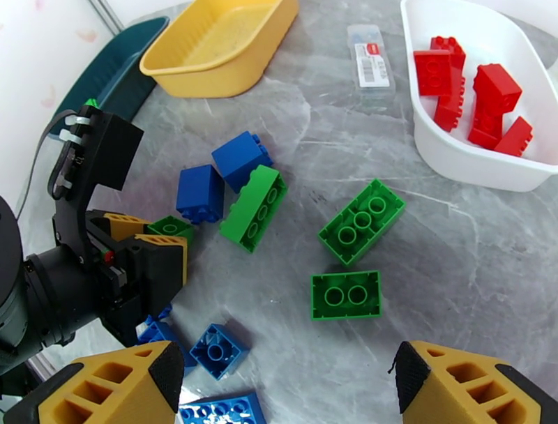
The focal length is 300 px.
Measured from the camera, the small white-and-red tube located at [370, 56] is 27.3 cm away.
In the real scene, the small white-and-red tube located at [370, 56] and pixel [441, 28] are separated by 12.5 cm, point to point.
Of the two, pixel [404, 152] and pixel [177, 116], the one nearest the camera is pixel [404, 152].
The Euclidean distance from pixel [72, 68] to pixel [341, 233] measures 74.4 cm.
